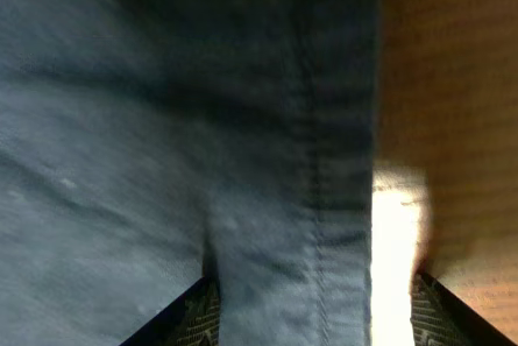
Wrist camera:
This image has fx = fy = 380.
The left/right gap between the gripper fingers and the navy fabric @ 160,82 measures 0.029 m to the left.
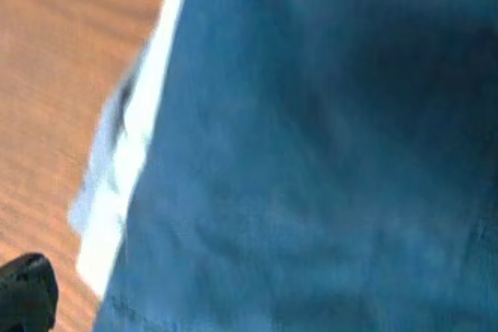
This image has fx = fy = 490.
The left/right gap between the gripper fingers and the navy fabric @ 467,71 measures 0.070 m to the right.
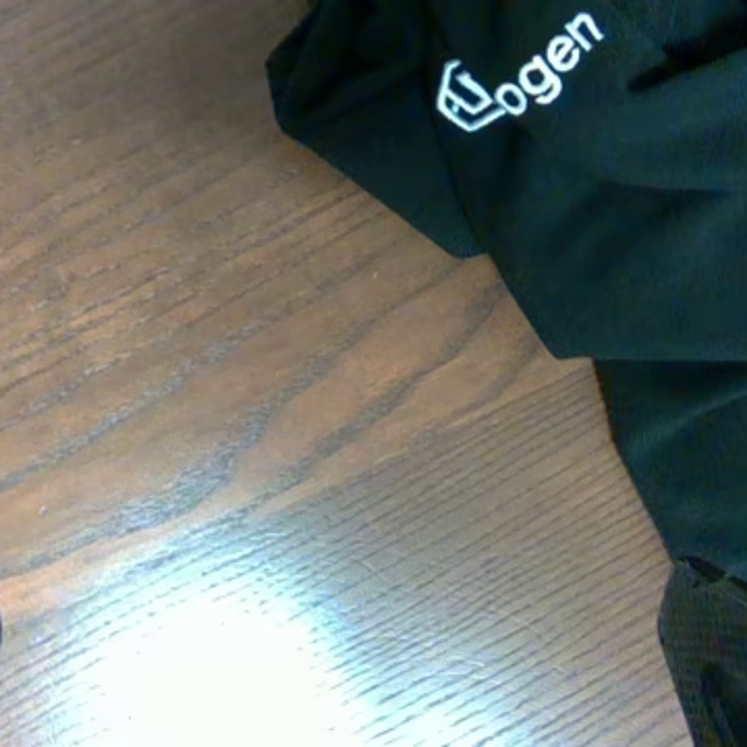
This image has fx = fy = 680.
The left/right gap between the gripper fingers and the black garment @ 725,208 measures 0.123 m to the right.
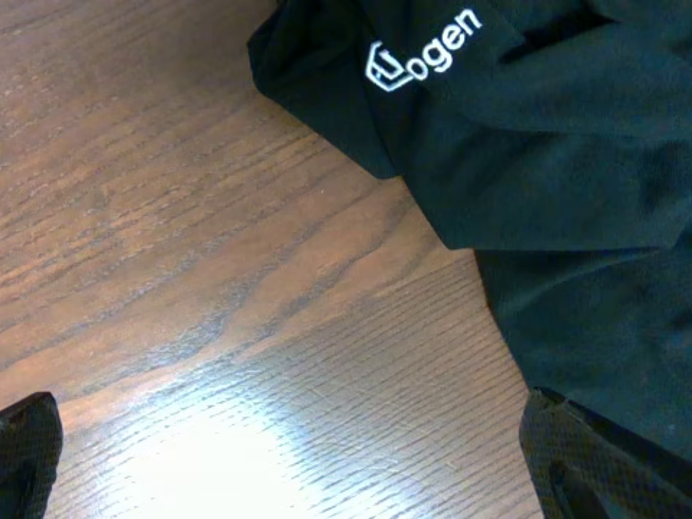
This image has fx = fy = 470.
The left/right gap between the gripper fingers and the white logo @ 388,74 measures 0.043 m to the right.
